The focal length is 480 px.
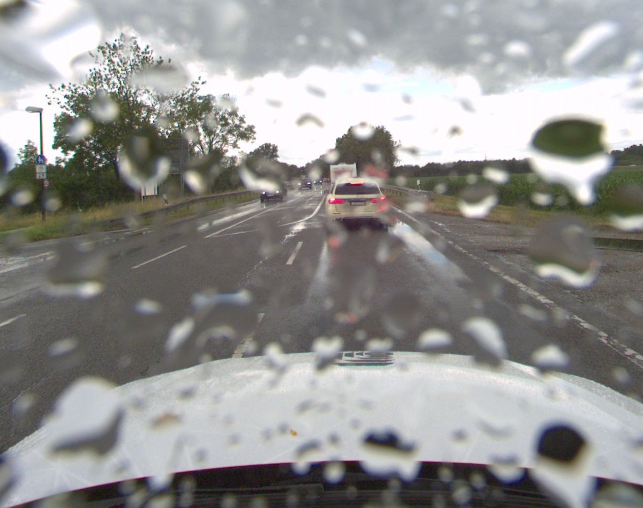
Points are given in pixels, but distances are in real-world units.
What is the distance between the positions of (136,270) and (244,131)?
137 ft

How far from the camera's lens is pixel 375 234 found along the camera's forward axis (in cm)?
1291

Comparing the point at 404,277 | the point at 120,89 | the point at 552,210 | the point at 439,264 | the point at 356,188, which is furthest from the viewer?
the point at 120,89

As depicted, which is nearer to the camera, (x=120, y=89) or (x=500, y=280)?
(x=500, y=280)

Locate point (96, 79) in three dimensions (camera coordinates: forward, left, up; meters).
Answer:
(30.63, 14.70, 11.28)

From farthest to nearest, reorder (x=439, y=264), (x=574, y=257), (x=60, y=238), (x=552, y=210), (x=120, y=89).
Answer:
(x=120, y=89), (x=552, y=210), (x=60, y=238), (x=574, y=257), (x=439, y=264)

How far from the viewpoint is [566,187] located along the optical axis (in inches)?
850

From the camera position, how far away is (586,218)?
17523mm

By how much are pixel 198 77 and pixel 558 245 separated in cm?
3080

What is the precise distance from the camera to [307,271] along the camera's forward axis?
26.0 feet

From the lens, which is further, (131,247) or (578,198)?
(578,198)

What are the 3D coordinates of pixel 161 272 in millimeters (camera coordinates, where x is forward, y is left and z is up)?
(8485, 2717, -257)

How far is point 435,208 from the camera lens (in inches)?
753

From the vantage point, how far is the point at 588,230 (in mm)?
14419

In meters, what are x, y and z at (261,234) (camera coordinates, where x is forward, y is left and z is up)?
(13.39, 1.64, 0.57)

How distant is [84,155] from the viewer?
5474 cm

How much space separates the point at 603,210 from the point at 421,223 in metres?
9.13

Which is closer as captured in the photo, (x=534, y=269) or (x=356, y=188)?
(x=534, y=269)

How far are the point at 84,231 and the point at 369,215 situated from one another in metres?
10.5

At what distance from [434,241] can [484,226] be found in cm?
371

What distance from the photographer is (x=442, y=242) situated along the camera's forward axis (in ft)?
34.4

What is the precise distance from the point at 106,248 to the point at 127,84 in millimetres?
25068

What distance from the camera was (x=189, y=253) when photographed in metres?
10.5
